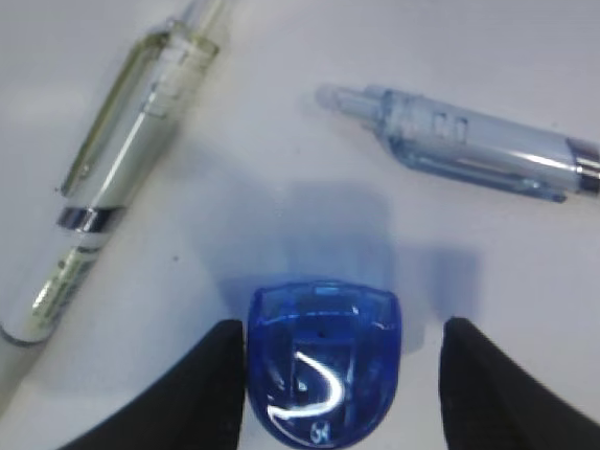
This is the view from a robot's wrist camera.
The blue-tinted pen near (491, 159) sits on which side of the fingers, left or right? Right, no doubt.
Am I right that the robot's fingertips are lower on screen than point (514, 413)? No.
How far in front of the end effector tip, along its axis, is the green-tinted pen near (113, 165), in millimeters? That'd be 9 millimeters.
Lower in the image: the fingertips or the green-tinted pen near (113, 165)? The fingertips are lower in the image.
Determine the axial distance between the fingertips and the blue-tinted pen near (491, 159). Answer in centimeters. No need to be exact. Approximately 1 centimeter.
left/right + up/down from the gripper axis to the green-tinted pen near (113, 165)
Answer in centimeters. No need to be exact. Aligning the claw with the green-tinted pen near (113, 165) in gripper coordinates takes 5 centimeters left and 4 centimeters up.
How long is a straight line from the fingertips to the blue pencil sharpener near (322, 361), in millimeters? Around 5 millimeters to the blue pencil sharpener near (322, 361).
